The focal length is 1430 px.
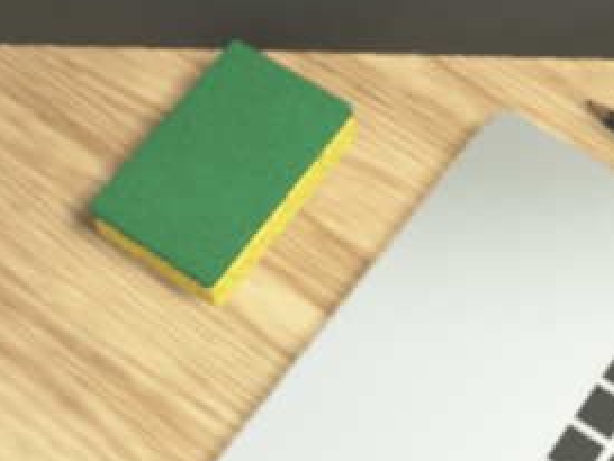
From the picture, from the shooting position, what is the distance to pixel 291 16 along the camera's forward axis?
1.976ft

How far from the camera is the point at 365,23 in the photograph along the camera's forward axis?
602mm

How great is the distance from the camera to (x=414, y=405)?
1.760 feet

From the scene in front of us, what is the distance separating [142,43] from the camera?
0.63m
